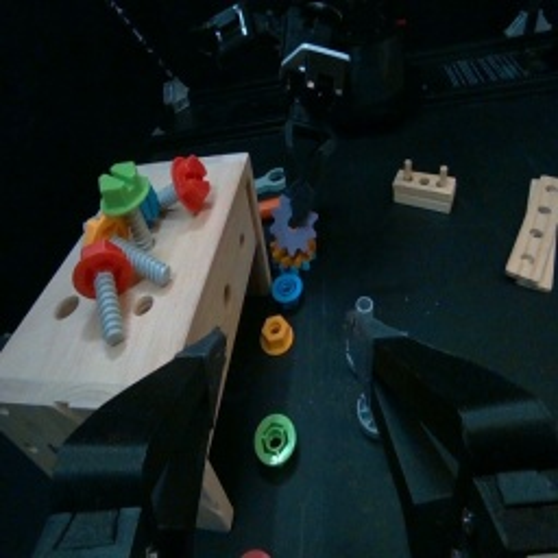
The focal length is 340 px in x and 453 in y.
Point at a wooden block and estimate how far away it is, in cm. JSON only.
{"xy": [437, 192], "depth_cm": 41.9}
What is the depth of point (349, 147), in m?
0.56
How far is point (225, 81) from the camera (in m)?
0.81
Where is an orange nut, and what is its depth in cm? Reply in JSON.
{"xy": [275, 338], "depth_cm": 34.0}
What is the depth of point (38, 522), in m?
0.29
